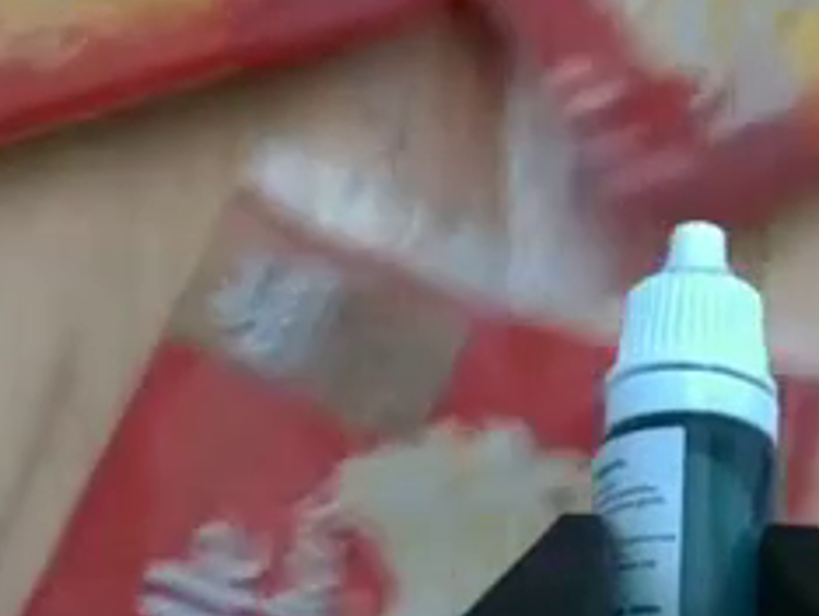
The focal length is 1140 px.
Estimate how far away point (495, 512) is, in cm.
16.9
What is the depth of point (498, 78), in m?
0.214
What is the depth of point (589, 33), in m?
0.196
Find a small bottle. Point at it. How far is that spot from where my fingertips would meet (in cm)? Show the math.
Where the fingertips would meet: pixel (679, 561), depth ≈ 10.9 cm
Small bottle: pixel (691, 411), depth ≈ 10.5 cm
Forward = object depth - fingertip depth = 10.5 - 10.9 = -0.4 cm
Right of the fingertips ≈ 0.1 cm
Down from the fingertips ≈ -1.5 cm
Distance = √(forward² + right² + down²) = √((-0.4)² + 0.1² + (-1.5)²) = 1.6 cm
